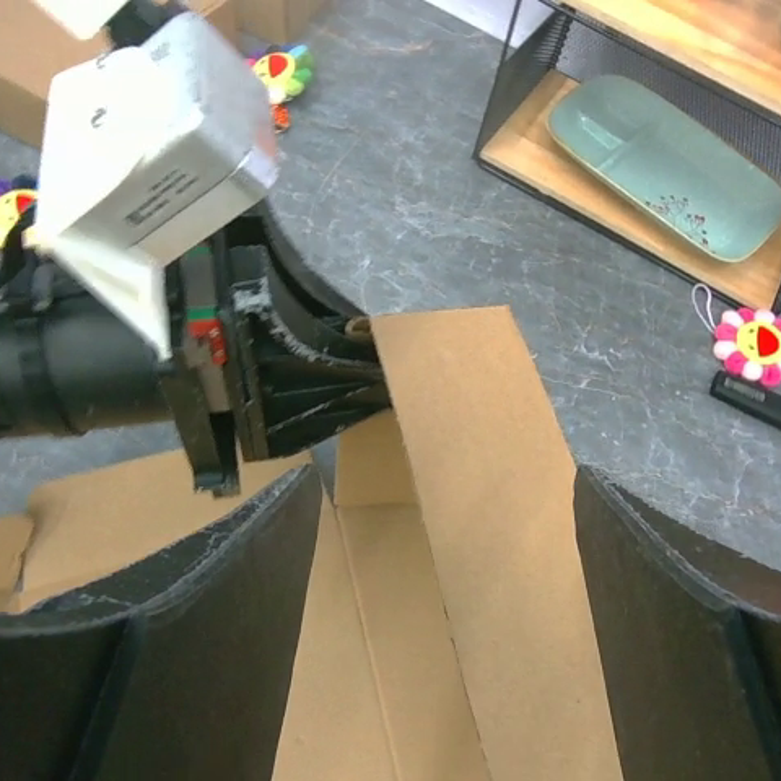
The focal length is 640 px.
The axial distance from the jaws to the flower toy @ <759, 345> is 28 centimeters.
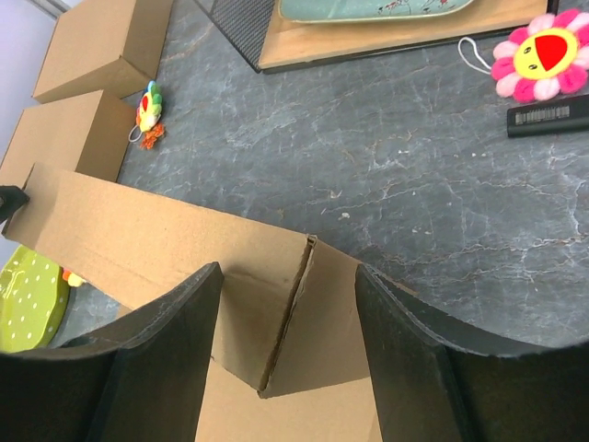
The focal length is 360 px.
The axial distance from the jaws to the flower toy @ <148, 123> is 36 centimeters.
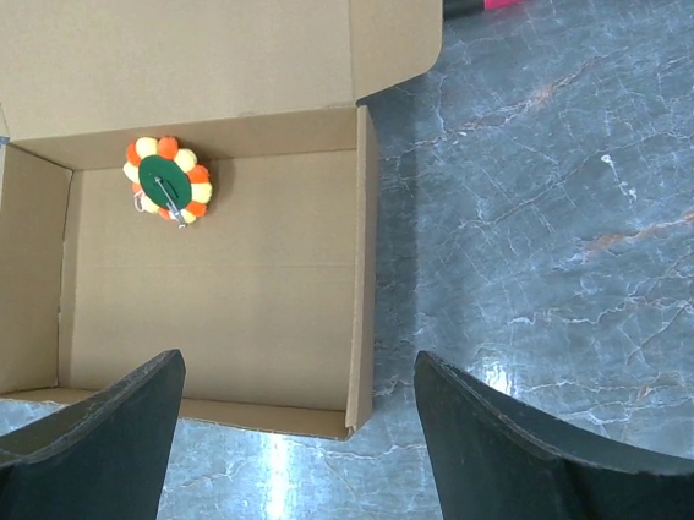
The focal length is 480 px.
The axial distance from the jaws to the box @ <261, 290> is 14 centimeters.
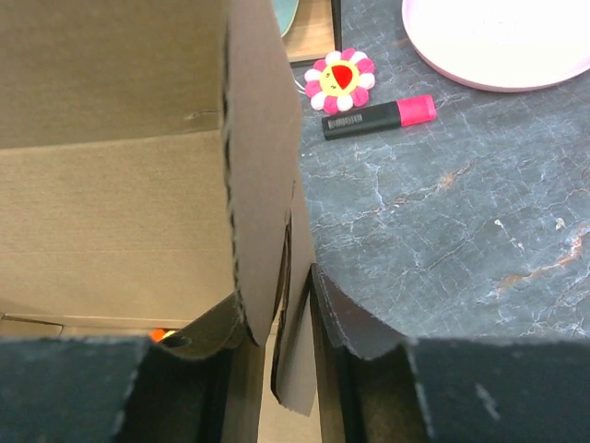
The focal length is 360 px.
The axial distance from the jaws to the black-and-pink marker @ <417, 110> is 21 centimeters.
